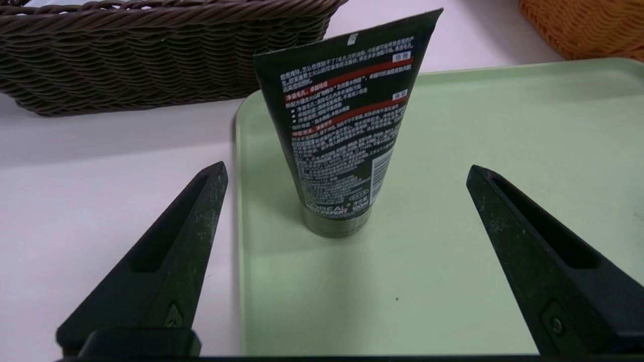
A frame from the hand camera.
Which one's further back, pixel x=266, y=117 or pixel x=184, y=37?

Pixel x=266, y=117

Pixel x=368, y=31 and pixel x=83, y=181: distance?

226 mm

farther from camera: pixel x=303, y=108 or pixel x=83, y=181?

Pixel x=83, y=181

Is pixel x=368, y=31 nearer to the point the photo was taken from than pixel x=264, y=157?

Yes

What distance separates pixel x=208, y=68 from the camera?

240 mm

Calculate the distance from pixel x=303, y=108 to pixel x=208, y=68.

149 mm

